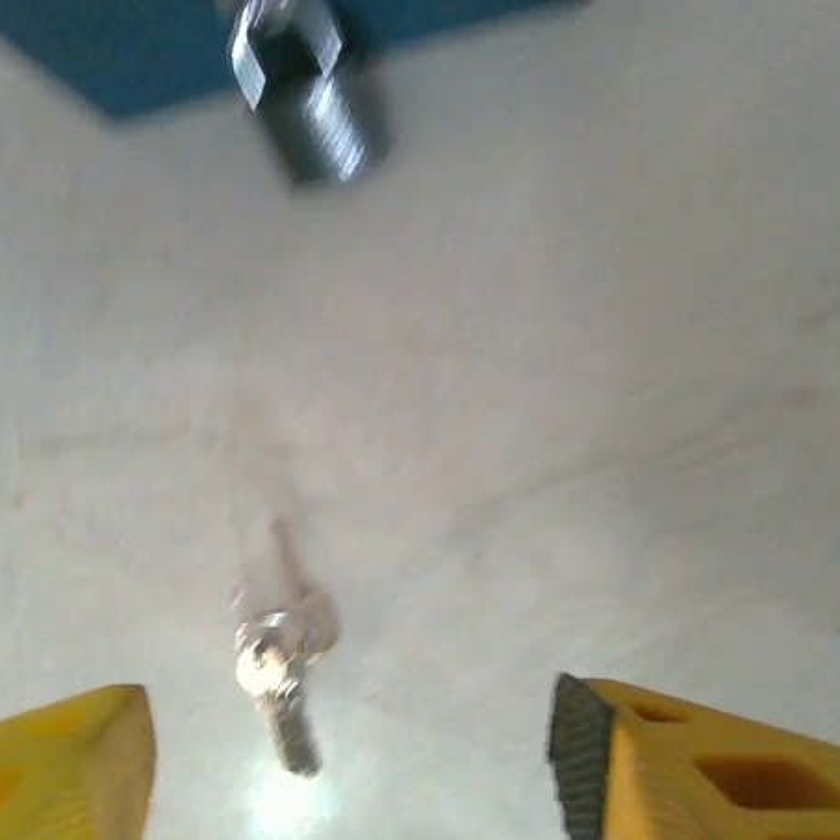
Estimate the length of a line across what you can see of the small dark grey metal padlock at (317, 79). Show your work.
Physical span ≈ 3.0 cm
Opposite edges: (254, 114), (354, 60)
Span in pixels = √((354 − 254)² + (114 − 60)²) = 114 px
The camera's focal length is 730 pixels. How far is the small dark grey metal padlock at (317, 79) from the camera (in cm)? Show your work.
Distance = focal length × physical span ÷ span in pixels = 730 × 3.0 ÷ 114 = 19.2 cm
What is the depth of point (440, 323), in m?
0.202
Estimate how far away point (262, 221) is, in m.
0.223
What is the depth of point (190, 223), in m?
0.233
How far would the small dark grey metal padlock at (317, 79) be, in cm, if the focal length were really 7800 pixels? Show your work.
Distance = focal length × physical span ÷ span in pixels = 7800 × 3.0 ÷ 114 = 205.3 cm
